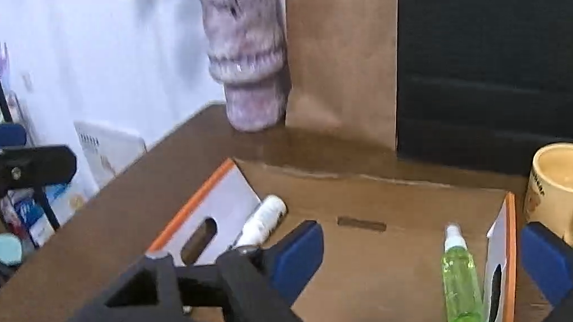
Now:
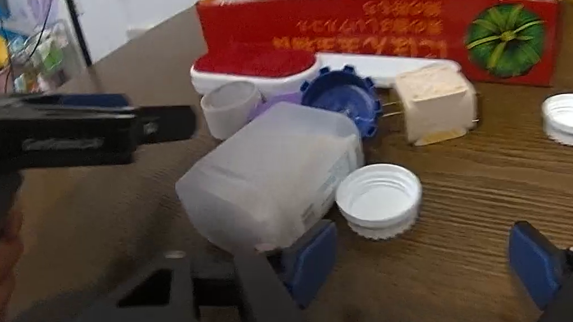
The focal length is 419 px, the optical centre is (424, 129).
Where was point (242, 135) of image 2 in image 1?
out of view
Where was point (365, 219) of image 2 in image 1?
out of view
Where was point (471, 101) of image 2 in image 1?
out of view
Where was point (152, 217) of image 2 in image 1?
out of view
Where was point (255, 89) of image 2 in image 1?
out of view
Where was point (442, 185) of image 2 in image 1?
out of view
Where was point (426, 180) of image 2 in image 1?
out of view
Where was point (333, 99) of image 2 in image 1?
out of view
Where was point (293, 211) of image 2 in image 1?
out of view
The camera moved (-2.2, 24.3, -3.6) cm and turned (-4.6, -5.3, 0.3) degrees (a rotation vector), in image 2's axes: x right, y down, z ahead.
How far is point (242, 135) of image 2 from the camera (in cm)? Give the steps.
Match in image 1: out of view, so can't triangulate
Depth by eye ≈ 20.7 cm
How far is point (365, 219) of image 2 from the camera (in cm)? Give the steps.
Match in image 1: out of view, so can't triangulate
Depth by eye ≈ 19.0 cm
